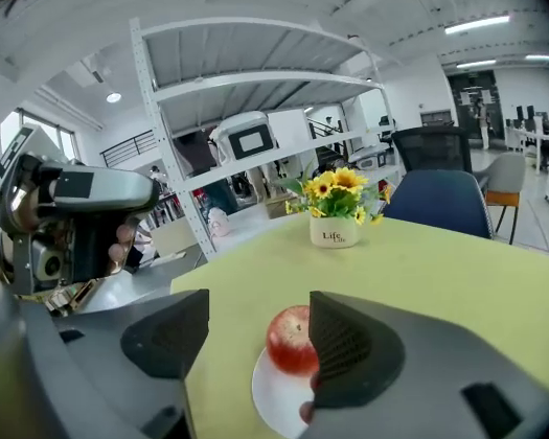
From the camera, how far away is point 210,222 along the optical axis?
2.906ft

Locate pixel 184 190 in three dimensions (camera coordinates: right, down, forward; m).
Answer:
(-0.381, -0.122, 0.598)

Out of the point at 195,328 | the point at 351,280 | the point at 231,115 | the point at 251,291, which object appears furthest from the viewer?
the point at 231,115

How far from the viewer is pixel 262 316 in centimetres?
24.8

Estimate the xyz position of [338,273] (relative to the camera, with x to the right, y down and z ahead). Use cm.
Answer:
(12.5, 10.5, 29.3)

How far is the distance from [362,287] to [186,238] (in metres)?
2.064

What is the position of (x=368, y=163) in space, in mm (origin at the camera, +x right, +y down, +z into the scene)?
(942, -544, 1416)

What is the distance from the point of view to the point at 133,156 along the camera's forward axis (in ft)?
14.599

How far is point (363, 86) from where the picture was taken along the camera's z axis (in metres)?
1.072

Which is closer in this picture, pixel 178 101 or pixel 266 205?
pixel 178 101

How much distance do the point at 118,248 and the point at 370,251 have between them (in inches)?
16.13

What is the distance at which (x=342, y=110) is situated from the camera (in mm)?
1663

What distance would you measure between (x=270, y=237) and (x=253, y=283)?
0.201 meters

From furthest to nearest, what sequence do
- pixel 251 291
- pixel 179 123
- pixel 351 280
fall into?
pixel 179 123 → pixel 251 291 → pixel 351 280

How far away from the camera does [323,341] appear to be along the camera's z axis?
0.078m

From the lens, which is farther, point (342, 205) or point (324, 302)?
point (342, 205)

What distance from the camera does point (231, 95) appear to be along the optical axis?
0.763m

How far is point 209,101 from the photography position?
72.4 centimetres

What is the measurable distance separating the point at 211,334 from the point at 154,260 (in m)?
2.182

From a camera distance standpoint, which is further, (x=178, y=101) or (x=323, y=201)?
(x=178, y=101)

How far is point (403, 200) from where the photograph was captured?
0.534 meters

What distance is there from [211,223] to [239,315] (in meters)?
0.714

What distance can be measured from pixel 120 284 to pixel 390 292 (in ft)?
7.958
